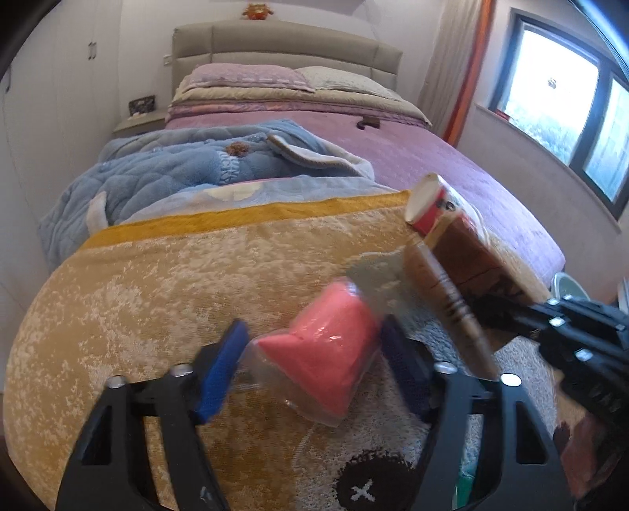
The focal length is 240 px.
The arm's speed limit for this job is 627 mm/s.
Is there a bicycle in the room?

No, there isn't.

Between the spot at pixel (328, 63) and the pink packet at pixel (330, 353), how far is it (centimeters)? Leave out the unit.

205.2

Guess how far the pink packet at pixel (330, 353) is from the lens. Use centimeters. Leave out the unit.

9.4

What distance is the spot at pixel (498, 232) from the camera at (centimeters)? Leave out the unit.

63.7

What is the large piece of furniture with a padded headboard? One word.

Bed

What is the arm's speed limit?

The arm's speed limit is 627 mm/s.

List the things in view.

Bed, pillows, blankets, pink packet, cup, window, curtain, cabinets, grippers

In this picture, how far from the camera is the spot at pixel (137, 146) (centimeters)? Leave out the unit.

36.5

